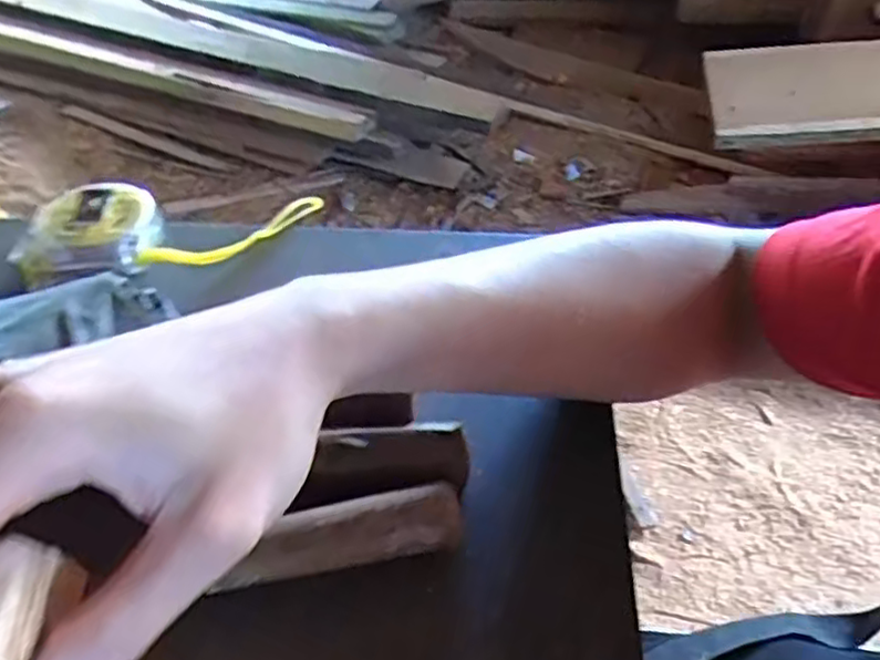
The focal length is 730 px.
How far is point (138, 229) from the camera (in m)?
0.427
